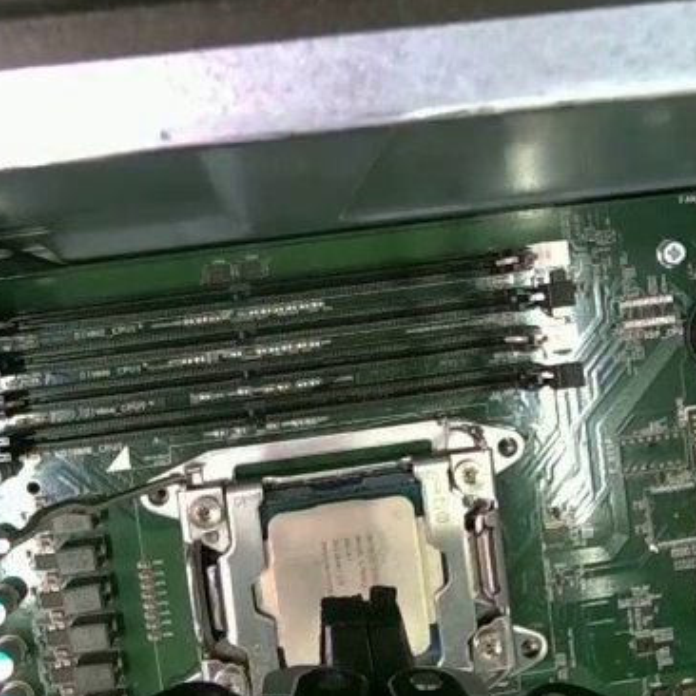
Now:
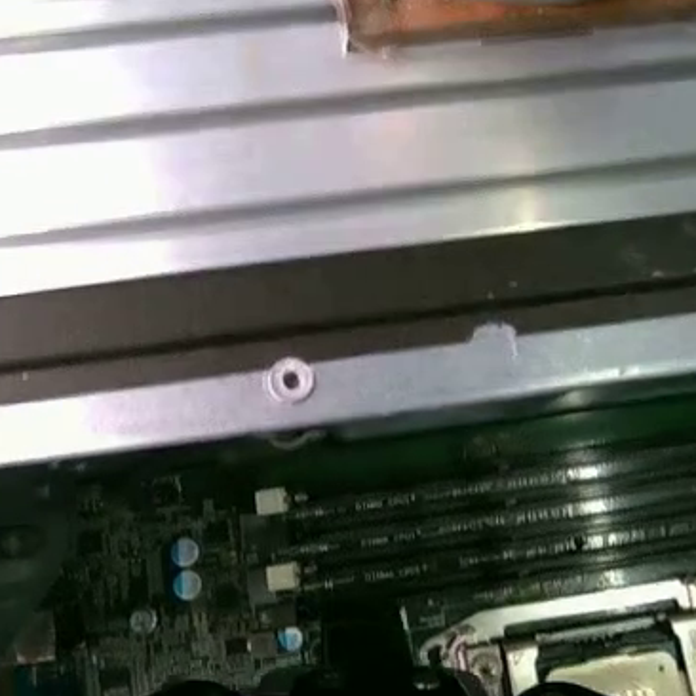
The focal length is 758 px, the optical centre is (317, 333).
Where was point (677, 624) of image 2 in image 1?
[421, 467]
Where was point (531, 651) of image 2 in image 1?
[255, 493]
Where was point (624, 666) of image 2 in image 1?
[356, 511]
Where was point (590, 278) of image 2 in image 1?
moved
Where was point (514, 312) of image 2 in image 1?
moved
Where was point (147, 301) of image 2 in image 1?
moved
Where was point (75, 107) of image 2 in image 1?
out of view
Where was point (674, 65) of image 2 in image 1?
out of view
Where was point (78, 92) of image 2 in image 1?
out of view
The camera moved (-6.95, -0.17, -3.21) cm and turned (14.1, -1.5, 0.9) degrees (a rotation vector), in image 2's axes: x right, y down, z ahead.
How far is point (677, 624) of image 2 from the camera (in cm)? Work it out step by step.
Match in image 1: (421, 467)
Lens distortion: small
With the camera's turn undone = (421, 467) rotated by (-14.1, 1.5, -0.9) degrees = (454, 671)
Disparity in x = 454 - 677 = -223 px
Pixels from centre = 454 - 317 = 137 px
Depth = (focal length × move right - pixels from centre × move ahead) / disparity = (758 × (-6.95) - 137 × (-3.21)) / (-223) = (-5268.1 - (-439.77)) / (-223) = -4828.33 / (-223) = 21.7 cm
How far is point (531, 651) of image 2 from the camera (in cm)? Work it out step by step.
Match in image 1: (255, 493)
Lens distortion: small
With the camera's turn undone = (255, 493) rotated by (-14.1, 1.5, -0.9) degrees = (275, 703)
Disparity in x = 275 - 531 = -256 px
Pixels from centre = 275 - 317 = -42 px
Depth = (focal length × move right - pixels from centre × move ahead) / disparity = (758 × (-6.95) - (-42) × (-3.21)) / (-256) = (-5268.1 - 134.82) / (-256) = -5402.92 / (-256) = 21.1 cm
